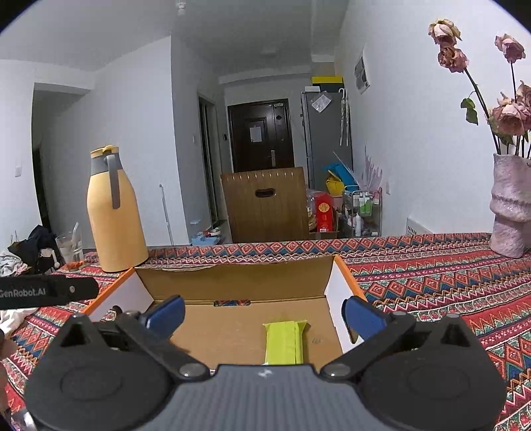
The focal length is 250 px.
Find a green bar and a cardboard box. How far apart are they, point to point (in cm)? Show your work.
Green bar: pixel (284, 341), depth ~ 25.2 cm
Cardboard box: pixel (239, 282), depth ~ 36.1 cm
Difference in the image plane ~ 7.6 cm
Depth difference = 36.1 - 25.2 = 10.9 cm
Straight-line distance = sqrt(difference in the image plane**2 + depth difference**2) = sqrt(7.6**2 + 10.9**2) = 13.3 cm
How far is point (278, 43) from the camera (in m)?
2.69
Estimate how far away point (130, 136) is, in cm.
246.1
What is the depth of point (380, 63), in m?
1.28
